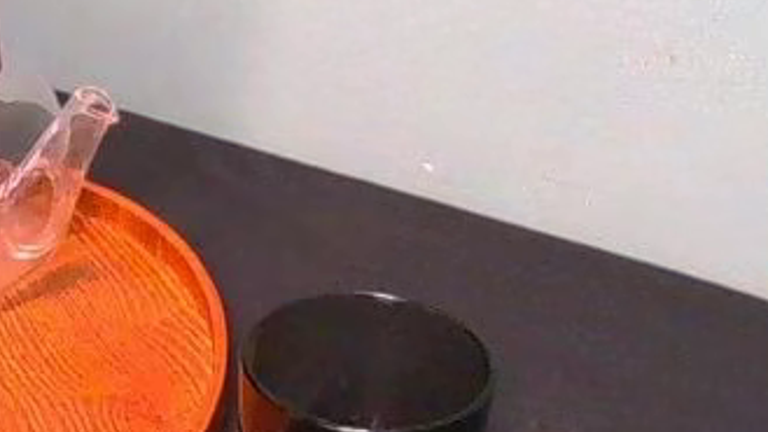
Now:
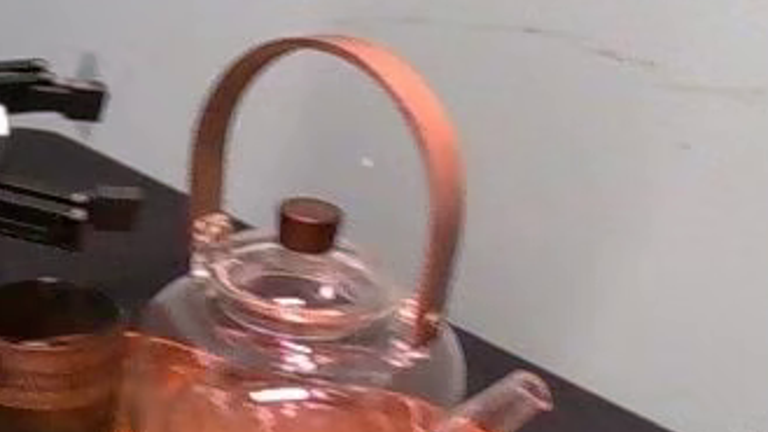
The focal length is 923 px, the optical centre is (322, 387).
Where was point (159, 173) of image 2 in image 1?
out of view
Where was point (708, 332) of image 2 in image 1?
[358, 62]
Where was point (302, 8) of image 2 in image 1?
out of view
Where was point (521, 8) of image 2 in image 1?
out of view
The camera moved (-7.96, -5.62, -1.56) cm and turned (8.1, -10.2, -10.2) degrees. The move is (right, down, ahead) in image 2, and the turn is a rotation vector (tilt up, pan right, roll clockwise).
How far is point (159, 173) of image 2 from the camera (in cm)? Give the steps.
In image 1: out of view, so can't triangulate
Depth by eye ≈ 81.2 cm
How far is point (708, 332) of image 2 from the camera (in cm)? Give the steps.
In image 1: (358, 62)
Lens distortion: small
With the camera's turn undone = (358, 62) rotated by (-8.1, 10.2, 10.2) degrees = (566, 221)
Parallax in x = 566 − 708 = -142 px
Pixels from centre = 566 − 322 = 244 px
Depth = (focal length × move right − pixels from centre × move ahead) / parallax = (923 × (-7.96) − 244 × (-1.56)) / (-142) = (-7347.08 − (-380.64)) / (-142) = -6966.44 / (-142) = 49.1 cm
